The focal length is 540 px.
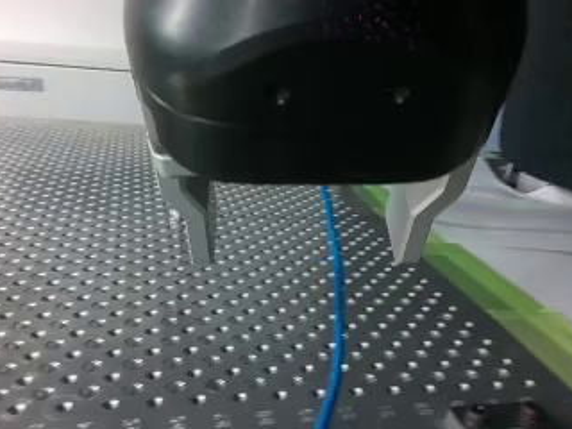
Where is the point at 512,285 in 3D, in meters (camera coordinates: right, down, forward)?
(0.172, 0.054, 0.421)

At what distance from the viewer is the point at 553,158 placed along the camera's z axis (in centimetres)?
81.7

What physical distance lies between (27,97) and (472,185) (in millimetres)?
952

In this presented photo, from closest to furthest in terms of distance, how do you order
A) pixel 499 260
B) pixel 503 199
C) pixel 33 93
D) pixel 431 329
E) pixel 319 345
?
pixel 319 345
pixel 431 329
pixel 499 260
pixel 503 199
pixel 33 93

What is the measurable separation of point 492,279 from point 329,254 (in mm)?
126

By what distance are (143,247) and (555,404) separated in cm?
28.5

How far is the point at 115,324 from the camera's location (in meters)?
0.304

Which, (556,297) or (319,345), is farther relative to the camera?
(556,297)

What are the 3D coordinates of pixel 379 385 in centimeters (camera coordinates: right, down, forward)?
(4.9, 8.8, 28.2)

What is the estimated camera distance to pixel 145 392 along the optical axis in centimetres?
25.2

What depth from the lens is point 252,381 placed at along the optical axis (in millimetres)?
272

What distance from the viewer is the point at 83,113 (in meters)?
1.226

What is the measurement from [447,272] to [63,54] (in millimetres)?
1163

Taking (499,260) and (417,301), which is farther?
(499,260)

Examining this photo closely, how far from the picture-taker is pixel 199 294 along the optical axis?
34.9 cm

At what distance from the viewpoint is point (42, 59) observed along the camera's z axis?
1.206 metres

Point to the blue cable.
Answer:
(336,302)

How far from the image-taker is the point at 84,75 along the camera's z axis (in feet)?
3.940
